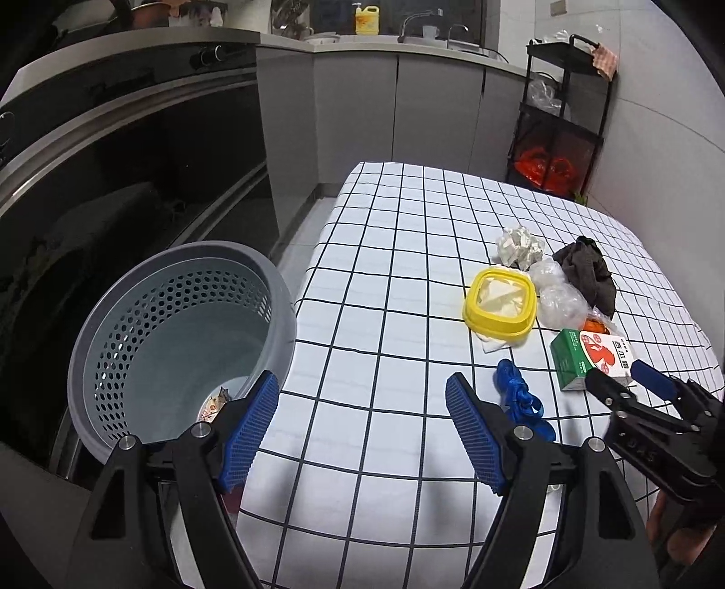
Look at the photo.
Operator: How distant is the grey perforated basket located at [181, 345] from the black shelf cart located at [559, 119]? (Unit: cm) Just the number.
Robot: 109.8
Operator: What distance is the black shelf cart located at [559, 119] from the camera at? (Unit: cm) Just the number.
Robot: 55.2
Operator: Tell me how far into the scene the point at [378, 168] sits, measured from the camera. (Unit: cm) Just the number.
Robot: 48.7
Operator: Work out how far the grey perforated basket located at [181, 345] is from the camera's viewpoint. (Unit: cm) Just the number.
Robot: 34.4
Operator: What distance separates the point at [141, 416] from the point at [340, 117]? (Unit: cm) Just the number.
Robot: 123.4
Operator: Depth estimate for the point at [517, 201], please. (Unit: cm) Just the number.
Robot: 43.3
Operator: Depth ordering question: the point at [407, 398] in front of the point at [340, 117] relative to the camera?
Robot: yes
